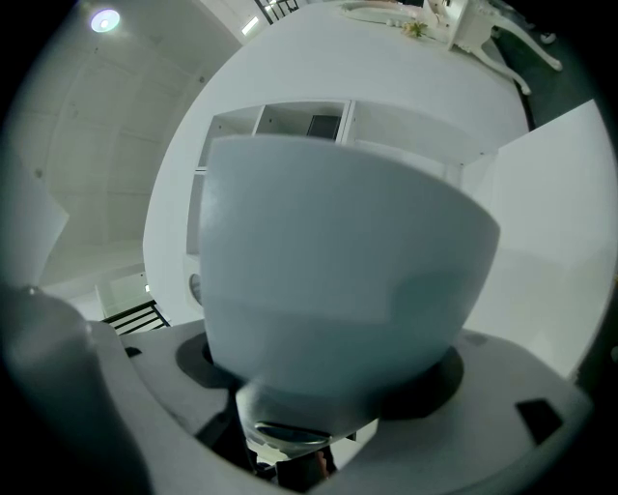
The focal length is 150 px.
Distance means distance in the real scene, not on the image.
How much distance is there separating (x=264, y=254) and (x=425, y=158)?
77.9 centimetres

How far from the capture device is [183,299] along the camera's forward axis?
114.7 centimetres

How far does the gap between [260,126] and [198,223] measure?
1.809ft

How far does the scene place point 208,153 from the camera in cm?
53.3

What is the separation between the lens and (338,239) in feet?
0.133

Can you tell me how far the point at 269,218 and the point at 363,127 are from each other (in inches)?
25.15

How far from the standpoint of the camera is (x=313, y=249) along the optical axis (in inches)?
1.64

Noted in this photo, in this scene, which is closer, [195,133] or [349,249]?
[349,249]

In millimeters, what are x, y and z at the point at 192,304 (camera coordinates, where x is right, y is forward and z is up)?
(-648, 633, -327)

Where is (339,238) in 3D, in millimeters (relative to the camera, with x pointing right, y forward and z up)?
(8, 40, 2)

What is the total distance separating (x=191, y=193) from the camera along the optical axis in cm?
55.4

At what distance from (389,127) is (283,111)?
393 mm

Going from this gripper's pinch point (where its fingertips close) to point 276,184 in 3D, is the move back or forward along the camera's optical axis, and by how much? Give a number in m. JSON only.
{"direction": "back", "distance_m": 0.067}

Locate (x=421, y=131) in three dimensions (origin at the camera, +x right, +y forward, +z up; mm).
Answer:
(378, 353, 389)

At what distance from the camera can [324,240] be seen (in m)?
0.041

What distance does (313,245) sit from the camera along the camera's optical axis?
41 mm

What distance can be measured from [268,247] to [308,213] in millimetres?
16

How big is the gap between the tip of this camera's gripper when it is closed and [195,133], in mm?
1472

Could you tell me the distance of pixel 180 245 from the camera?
1.020 metres

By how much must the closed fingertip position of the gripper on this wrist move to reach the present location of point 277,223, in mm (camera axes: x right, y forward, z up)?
(-3, -65, 59)

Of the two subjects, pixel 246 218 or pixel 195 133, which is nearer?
pixel 246 218

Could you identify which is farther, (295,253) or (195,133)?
(195,133)

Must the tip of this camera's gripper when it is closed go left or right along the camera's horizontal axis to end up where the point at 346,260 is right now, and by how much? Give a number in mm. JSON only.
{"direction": "right", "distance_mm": 17}

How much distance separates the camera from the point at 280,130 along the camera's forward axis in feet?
1.735
